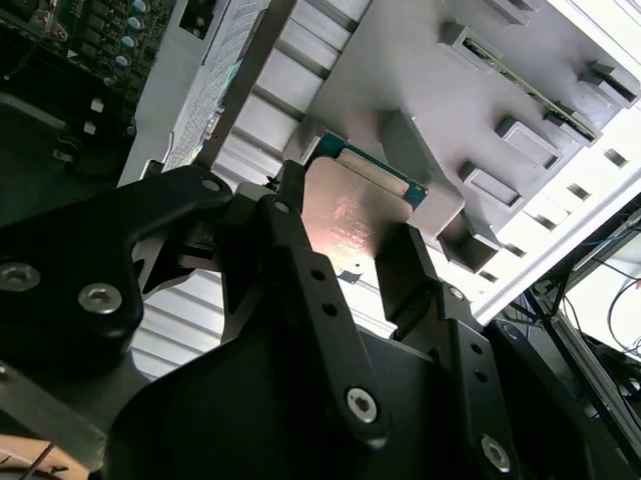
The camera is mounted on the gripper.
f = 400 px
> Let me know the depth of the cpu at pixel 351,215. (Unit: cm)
It's about 14.8cm away.
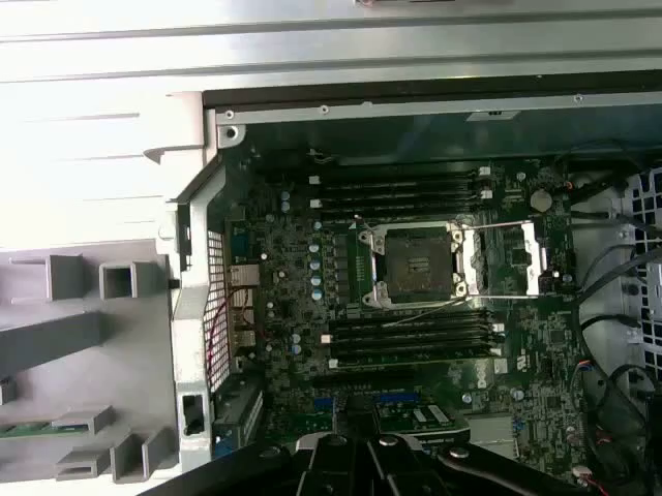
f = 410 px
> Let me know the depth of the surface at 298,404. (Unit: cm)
It's about 35.8cm away.
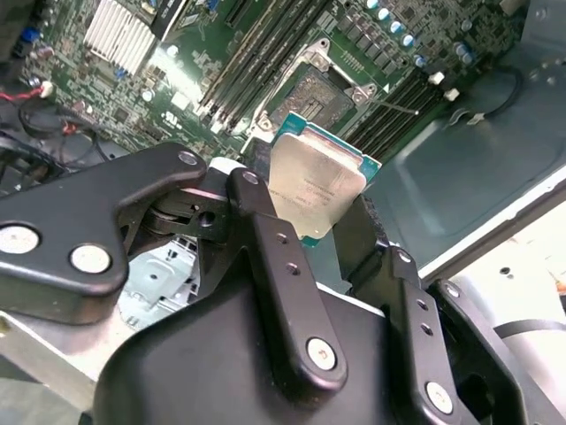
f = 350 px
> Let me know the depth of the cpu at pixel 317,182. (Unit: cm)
It's about 14.5cm away.
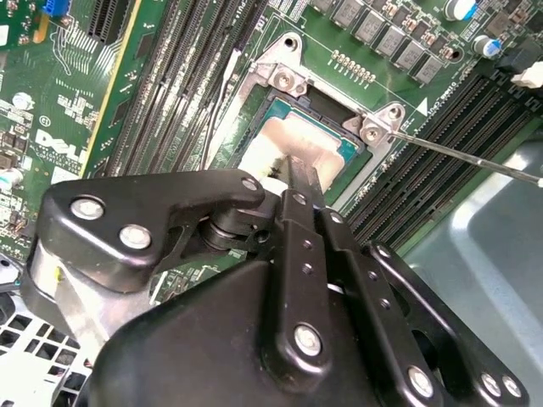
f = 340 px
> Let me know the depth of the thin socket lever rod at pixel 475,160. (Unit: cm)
It's about 10.8cm away.
